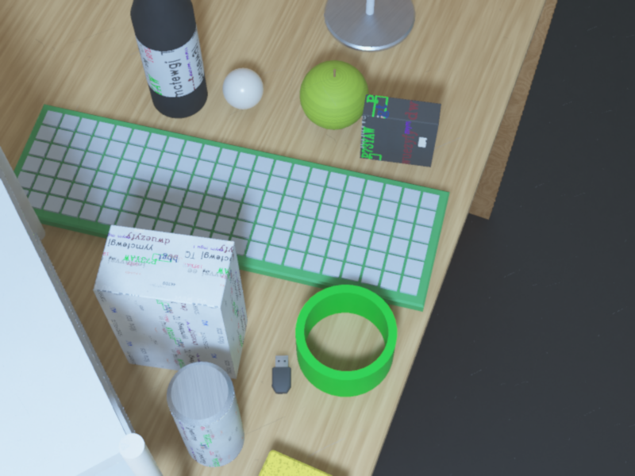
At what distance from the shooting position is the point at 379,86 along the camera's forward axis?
3.590ft

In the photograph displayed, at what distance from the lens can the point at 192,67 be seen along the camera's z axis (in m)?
1.014

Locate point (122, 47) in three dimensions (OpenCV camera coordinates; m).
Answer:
(-0.214, -0.209, 1.119)

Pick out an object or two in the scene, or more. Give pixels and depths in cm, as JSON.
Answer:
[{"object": "keyboard", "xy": [236, 203], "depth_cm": 101.1}, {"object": "ball", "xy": [243, 88], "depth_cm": 104.7}]

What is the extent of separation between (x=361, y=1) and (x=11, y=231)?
57.8 cm

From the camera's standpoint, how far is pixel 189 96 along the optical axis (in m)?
1.048

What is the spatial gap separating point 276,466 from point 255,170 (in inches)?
12.14

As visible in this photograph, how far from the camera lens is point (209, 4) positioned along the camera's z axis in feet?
3.760

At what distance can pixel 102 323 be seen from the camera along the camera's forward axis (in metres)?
0.971

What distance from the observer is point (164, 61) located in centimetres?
98.8

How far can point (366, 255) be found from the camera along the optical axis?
987mm

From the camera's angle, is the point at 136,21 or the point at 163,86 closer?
the point at 136,21

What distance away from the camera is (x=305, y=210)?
1007 mm

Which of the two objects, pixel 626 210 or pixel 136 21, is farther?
pixel 626 210

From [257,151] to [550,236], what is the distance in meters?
0.829

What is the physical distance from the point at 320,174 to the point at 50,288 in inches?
16.14

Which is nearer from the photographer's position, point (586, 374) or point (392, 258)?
point (392, 258)

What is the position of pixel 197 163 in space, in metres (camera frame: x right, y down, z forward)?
(-0.122, -0.076, 1.036)
